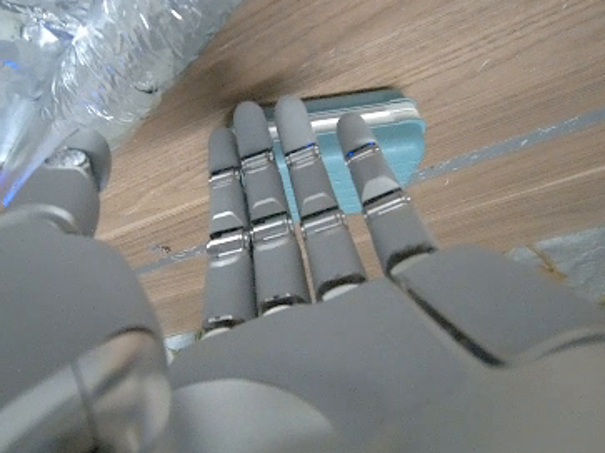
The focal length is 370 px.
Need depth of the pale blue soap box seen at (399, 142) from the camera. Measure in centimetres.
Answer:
Somewhere near 22.9 cm.
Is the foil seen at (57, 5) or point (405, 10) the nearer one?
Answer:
The foil seen at (57, 5) is the nearer one.
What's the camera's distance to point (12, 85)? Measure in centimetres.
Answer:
Close to 17.1 cm.
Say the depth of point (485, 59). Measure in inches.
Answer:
The camera is 9.9 in from point (485, 59).
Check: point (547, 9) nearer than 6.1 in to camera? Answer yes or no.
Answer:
No.
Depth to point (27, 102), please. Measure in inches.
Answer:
It's about 7.0 in away.
